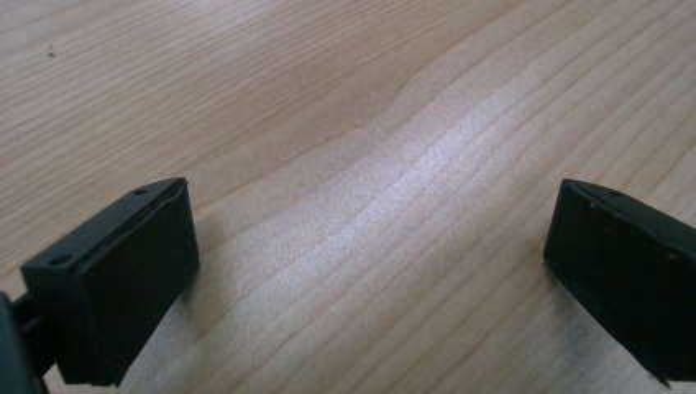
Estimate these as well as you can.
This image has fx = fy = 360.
Which would the camera see as farther away: the surface at (273, 250) or the surface at (509, 68)? Answer in JSON. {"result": "surface at (509, 68)"}
Tell me how far into the scene the surface at (225, 197) sits, measured from the camera. Measure in cm. A rough figure will do. Answer in JSON. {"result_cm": 10}
From the camera, how far is the surface at (613, 110), in cm? A rough figure will do. Answer in JSON. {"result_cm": 12}
Depth of the surface at (649, 304) from the viewer, in cm? A rough figure will do. Answer in JSON. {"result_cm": 6}
Please determine how far apart the surface at (470, 71) and the surface at (225, 197) are. Measure in cm. A rough figure will do. Answer in JSON. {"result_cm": 9}
